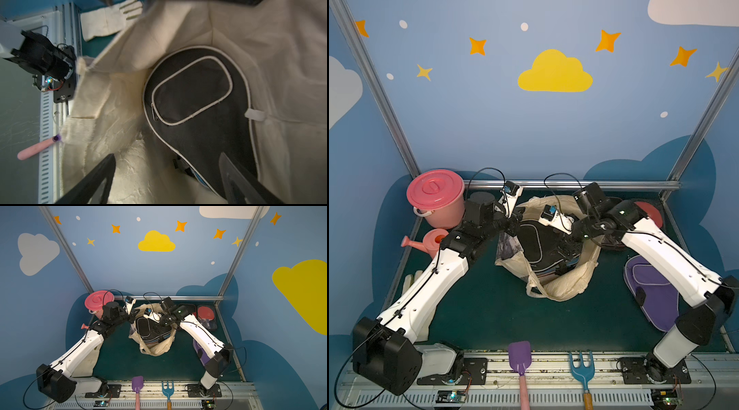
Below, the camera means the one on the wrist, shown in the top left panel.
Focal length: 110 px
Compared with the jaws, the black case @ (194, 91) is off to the right.
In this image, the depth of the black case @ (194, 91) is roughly 9.2 inches.
